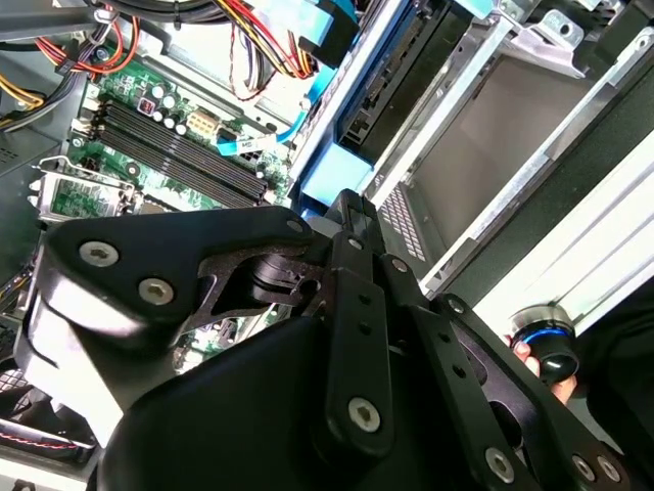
[request] Please report the distance between the lens and the disk at x=333, y=174. Answer in inches.
[reply] 7.0
[request] Please tell me whether the knob at x=548, y=343 or point x=446, y=404 is farther from the camera.
[reply] knob at x=548, y=343
[request] distance camera point x=509, y=140
Answer in inches.
[reply] 8.7
